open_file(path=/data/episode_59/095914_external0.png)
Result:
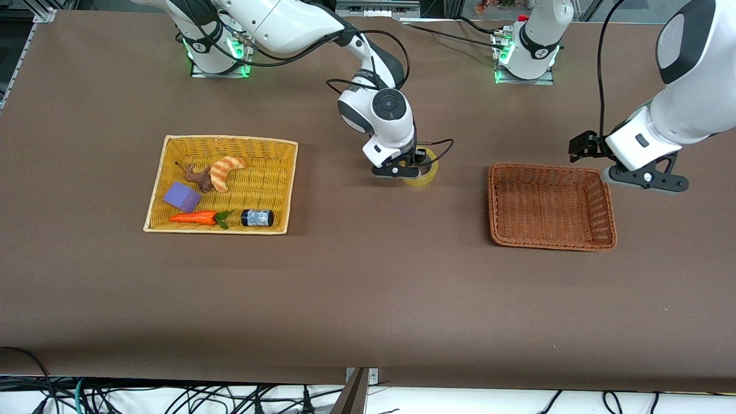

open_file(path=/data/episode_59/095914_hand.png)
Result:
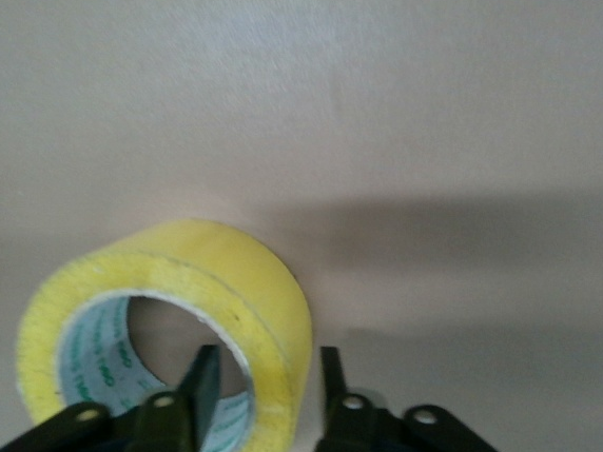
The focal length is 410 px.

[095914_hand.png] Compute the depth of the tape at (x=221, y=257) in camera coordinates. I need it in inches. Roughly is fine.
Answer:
Approximately 6 inches
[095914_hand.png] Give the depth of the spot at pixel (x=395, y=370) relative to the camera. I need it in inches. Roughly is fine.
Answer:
Approximately 7 inches
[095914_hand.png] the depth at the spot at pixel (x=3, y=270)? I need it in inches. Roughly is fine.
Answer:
Approximately 8 inches
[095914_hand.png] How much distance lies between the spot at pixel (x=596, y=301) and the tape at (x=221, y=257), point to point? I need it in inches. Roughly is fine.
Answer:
Approximately 6 inches
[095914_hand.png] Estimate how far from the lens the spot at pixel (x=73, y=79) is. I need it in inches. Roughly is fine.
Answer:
Approximately 7 inches
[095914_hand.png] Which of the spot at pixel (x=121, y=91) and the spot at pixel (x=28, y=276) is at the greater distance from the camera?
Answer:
The spot at pixel (x=28, y=276)
